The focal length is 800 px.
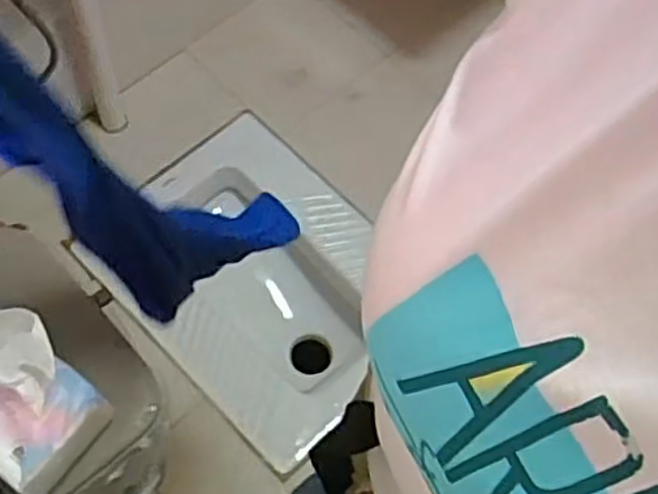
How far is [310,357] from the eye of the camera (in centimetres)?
155.5

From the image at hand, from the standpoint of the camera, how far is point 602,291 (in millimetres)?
226

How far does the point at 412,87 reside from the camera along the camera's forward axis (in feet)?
5.446

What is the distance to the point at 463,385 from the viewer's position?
26.0cm

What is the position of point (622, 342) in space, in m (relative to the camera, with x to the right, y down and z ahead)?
(0.080, 0.026, 0.223)

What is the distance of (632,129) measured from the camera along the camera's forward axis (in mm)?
211

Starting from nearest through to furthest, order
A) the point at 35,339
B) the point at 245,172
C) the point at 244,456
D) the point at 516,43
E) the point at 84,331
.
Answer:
the point at 516,43, the point at 35,339, the point at 84,331, the point at 244,456, the point at 245,172

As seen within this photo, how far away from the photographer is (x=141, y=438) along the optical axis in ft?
2.186

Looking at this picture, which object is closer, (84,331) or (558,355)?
(558,355)

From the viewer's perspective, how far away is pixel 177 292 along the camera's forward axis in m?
0.709

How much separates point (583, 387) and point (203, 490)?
42.91 inches

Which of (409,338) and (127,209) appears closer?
(409,338)

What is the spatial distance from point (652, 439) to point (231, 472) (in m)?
1.113

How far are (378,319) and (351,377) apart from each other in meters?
1.146

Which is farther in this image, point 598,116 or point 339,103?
point 339,103

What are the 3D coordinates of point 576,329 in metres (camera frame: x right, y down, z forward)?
(0.070, 0.023, 0.232)

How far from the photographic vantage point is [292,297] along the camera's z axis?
1545 mm

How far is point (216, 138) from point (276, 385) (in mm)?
535

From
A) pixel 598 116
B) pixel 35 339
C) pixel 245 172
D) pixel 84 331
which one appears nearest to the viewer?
pixel 598 116

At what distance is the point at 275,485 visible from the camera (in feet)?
4.182

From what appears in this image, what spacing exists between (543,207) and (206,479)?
110.4cm

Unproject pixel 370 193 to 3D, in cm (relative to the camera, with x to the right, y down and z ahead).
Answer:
(8.7, -11.2, 168.4)
